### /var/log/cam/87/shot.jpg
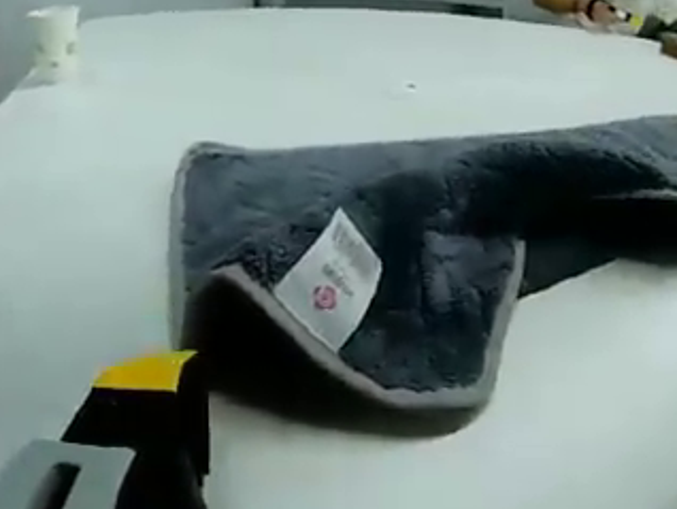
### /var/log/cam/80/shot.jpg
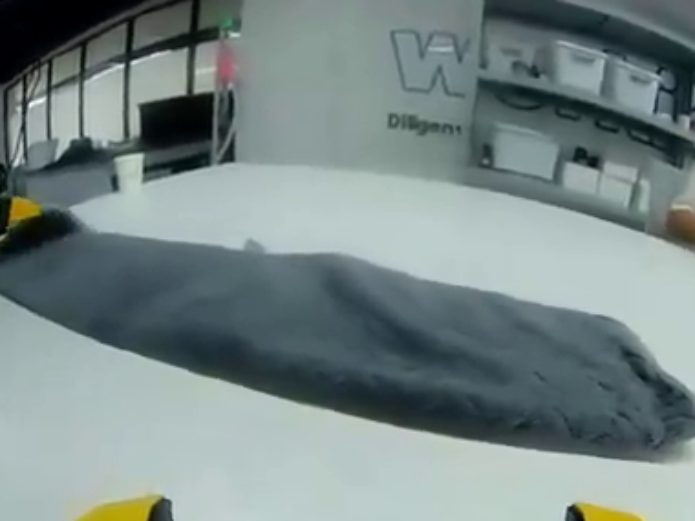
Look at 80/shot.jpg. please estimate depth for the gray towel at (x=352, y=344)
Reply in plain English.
It's 23.2 centimeters away.
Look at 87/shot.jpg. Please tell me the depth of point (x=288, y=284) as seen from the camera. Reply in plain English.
Depth: 15.6 centimeters.
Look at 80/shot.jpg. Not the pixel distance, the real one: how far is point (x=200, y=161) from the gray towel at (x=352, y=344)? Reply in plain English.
approx 287.3 centimeters
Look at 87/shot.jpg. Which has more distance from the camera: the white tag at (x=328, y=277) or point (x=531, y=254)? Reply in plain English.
I'd go with point (x=531, y=254).
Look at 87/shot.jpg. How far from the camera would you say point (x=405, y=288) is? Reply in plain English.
It's about 19.1 centimeters away.
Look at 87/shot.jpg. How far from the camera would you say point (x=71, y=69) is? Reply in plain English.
It's roughly 46.1 centimeters from the lens.
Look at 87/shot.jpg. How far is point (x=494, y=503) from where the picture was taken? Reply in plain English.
It's roughly 13.0 centimeters from the lens.
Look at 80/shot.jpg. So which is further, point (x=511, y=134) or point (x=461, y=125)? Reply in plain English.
Point (x=461, y=125).
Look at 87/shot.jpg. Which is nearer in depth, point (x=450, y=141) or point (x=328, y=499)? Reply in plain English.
Point (x=328, y=499) is nearer the lens.
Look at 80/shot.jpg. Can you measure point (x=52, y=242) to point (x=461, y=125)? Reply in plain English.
About 253.4 centimeters.
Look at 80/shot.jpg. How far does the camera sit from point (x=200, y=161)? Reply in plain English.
274.6 centimeters.
